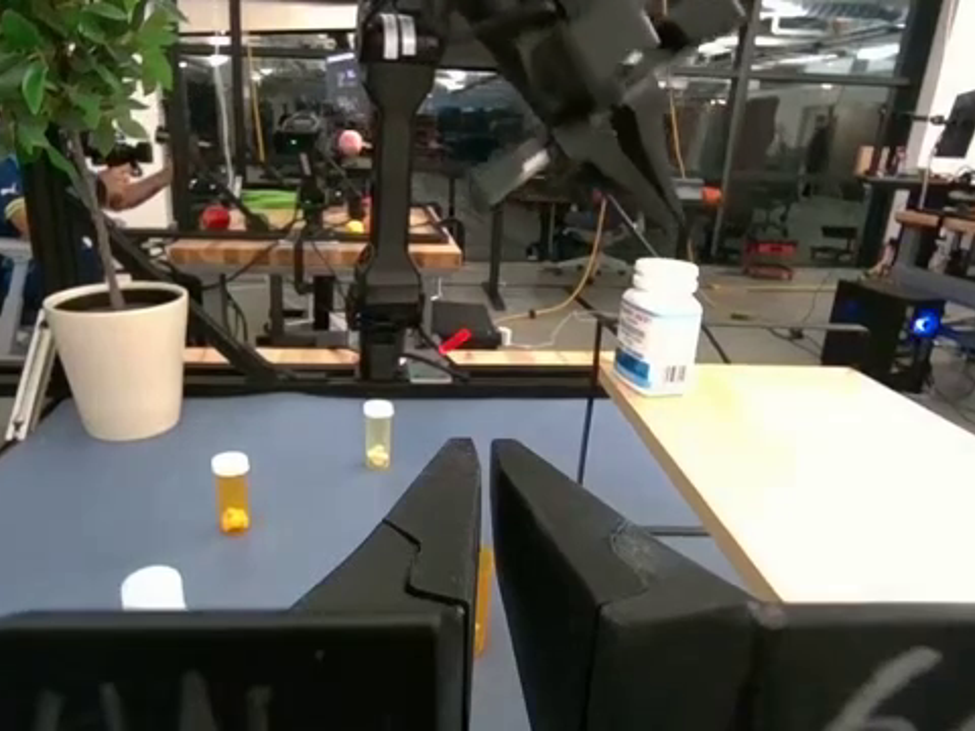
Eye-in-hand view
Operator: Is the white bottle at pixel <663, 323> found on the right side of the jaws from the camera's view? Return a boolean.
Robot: true
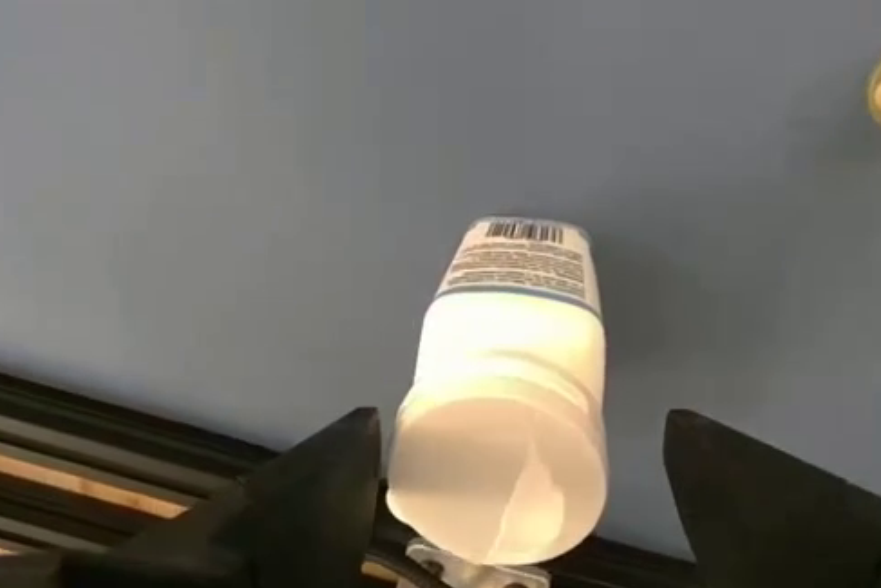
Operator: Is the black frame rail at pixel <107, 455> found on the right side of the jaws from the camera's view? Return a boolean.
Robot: false
